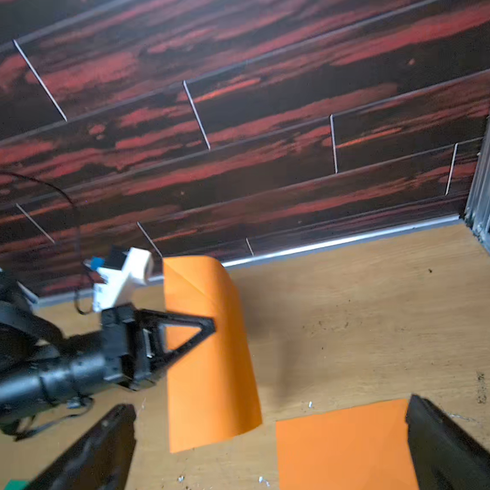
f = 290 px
Figure out the distance from the fingertips to the orange paper seen at 214,411. Report lengths in centimeters.
Answer:
Roughly 21.9 centimetres.
What move in the plane perpendicular to the gripper's axis makes the tool tip face the orange sheet seen at 346,467 head-on? Report lengths in centimeters.
Answer:
Right: 10.4 centimetres, down: 30.7 centimetres.
From the tips of the fingers, how far forward along the approach axis is the orange sheet seen at 346,467? Report lengths in centimeters.
Answer:
Roughly 15.5 centimetres.
